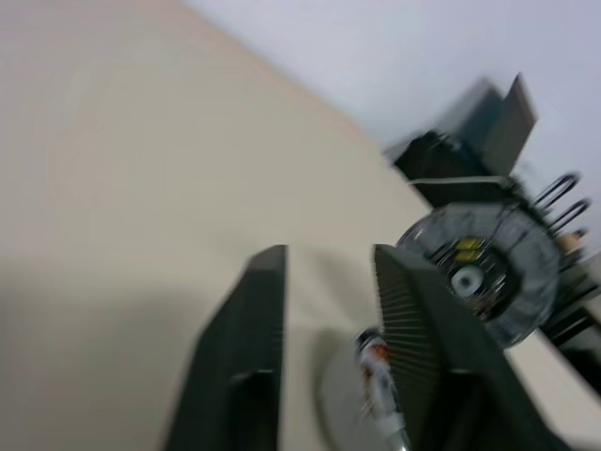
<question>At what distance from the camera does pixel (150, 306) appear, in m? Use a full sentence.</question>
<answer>In this image, the depth of pixel (150, 306) is roughly 0.147 m.</answer>
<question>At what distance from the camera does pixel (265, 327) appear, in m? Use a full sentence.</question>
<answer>In this image, the depth of pixel (265, 327) is roughly 0.066 m.</answer>
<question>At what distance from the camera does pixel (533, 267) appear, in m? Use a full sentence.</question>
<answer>In this image, the depth of pixel (533, 267) is roughly 0.195 m.</answer>
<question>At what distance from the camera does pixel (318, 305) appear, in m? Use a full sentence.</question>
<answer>In this image, the depth of pixel (318, 305) is roughly 0.220 m.</answer>
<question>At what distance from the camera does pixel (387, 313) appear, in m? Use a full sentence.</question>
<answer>In this image, the depth of pixel (387, 313) is roughly 0.087 m.</answer>
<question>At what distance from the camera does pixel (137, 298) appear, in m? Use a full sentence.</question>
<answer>In this image, the depth of pixel (137, 298) is roughly 0.146 m.</answer>
